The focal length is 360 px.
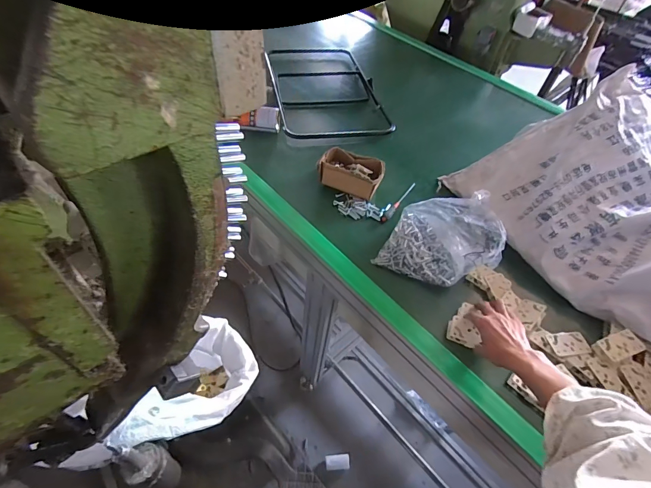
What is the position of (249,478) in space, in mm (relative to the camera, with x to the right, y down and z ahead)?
(-241, 745, 1144)

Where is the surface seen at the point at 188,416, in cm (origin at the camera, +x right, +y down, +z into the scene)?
(-16.7, 21.1, 44.0)

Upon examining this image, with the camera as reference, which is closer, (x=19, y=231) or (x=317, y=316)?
(x=19, y=231)

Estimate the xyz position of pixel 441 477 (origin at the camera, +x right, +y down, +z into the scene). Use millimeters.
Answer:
(388, 783, 1207)

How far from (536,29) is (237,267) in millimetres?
1647

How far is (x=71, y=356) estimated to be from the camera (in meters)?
0.16

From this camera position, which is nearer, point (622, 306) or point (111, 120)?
point (111, 120)

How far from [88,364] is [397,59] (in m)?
1.91

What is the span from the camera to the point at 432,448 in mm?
1237

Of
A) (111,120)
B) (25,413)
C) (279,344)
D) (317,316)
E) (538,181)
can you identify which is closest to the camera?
(111,120)

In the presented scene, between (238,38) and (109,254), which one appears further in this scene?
(109,254)

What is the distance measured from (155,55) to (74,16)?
2.2 centimetres

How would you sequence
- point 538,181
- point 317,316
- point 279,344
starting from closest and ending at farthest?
1. point 538,181
2. point 317,316
3. point 279,344

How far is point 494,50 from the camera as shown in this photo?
5.336 ft

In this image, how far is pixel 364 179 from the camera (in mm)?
857

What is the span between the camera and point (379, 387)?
134.2cm

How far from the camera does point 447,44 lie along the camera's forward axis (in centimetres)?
214.6

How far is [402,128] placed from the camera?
205.2cm

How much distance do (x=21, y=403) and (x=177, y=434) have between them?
31.3 centimetres

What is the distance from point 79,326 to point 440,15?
7.076 feet

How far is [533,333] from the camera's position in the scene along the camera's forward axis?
2.189 feet

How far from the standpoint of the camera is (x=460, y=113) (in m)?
1.82

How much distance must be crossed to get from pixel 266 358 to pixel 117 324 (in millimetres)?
1354
